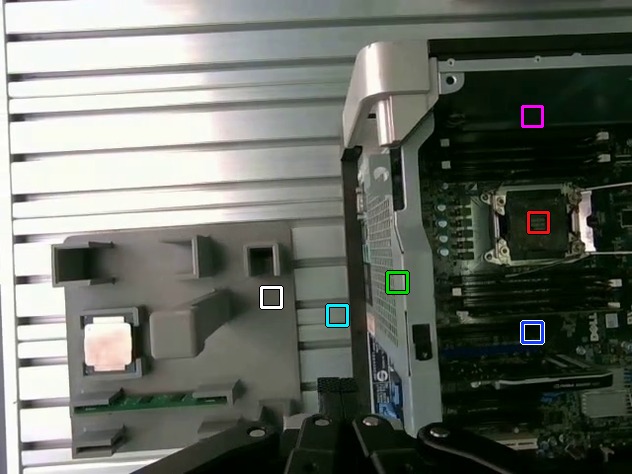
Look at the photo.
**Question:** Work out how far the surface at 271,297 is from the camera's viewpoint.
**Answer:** Approximately 0.376 metres.

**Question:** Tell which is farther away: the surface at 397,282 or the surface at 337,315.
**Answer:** The surface at 337,315.

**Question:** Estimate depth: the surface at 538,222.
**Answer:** Approximately 0.366 metres.

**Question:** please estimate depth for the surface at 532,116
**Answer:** Approximately 0.340 metres.

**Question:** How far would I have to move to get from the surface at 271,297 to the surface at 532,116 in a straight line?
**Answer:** Approximately 0.287 metres.

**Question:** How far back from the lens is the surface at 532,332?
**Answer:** Approximately 0.364 metres.

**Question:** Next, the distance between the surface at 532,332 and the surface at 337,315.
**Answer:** Approximately 0.184 metres.

